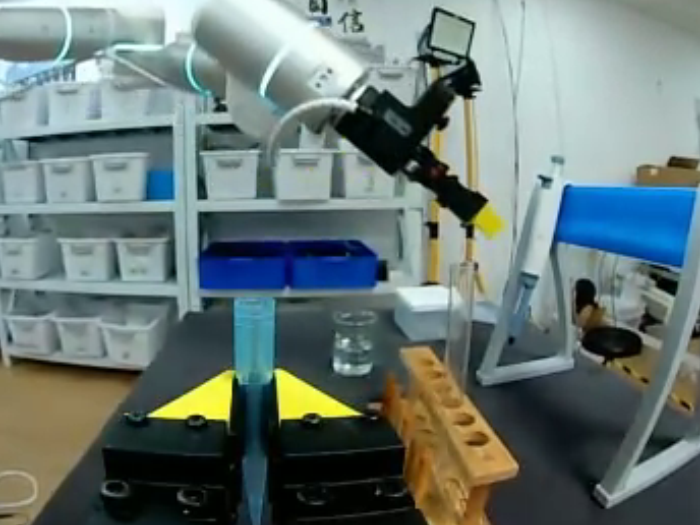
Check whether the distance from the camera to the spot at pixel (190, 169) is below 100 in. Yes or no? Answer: Yes
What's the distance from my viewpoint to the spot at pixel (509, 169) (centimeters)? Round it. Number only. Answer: 267
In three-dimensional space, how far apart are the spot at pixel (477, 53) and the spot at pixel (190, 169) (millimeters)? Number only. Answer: 1985
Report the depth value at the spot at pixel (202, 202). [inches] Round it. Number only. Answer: 76
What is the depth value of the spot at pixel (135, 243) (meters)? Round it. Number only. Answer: 1.94
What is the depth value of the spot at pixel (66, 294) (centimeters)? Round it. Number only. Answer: 220
